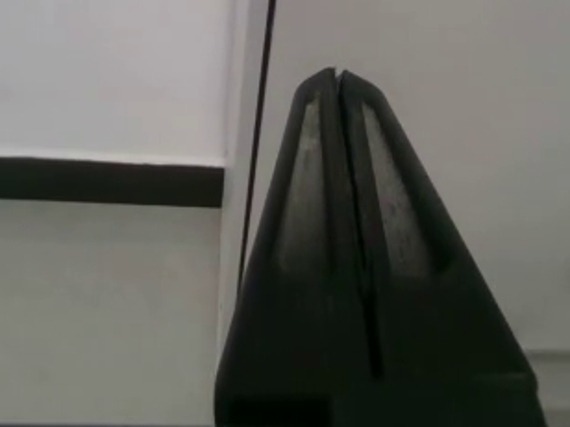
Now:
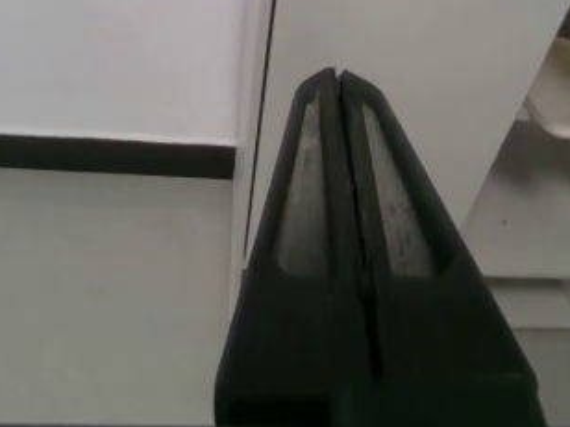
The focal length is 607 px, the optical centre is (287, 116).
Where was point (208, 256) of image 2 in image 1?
[187, 315]
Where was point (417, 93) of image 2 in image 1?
[511, 103]
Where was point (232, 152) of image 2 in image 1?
[219, 174]
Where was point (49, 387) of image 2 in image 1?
out of view
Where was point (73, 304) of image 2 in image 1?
[0, 386]
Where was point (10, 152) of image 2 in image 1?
out of view
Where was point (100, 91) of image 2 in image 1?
[44, 96]
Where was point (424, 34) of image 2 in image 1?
out of view
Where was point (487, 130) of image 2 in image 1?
out of view
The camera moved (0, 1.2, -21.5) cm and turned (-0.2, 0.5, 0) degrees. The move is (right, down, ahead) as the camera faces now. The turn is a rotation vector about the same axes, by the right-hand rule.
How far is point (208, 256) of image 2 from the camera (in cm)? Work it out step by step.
Same point in image 1: (187, 315)
Lens distortion: small
Corrected for the turn = (187, 315) rotated by (0.2, -0.5, 0) degrees = (182, 313)
Parallax in y = 313 - 256 = 57 px
Pixels from centre = 313 - 116 = 197 px
Depth = (focal length × move down - pixels from centre × move ahead) / parallax = (607 × 1.2 - 197 × (-21.5)) / 57 = (728.4 - (-4235.5)) / 57 = 4963.9 / 57 = 87.1 cm
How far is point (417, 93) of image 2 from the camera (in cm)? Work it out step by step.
Same point in image 1: (511, 103)
Lens distortion: small
Corrected for the turn = (511, 103) rotated by (0.2, -0.5, 0) degrees = (505, 101)
Parallax in x = 505 - 417 = 88 px
Pixels from centre = 505 - 287 = 218 px
Depth = (focal length × move right - pixels from centre × move ahead) / parallax = (607 × 0 - 218 × (-21.5)) / 88 = (0 - (-4687)) / 88 = 4687 / 88 = 53.3 cm
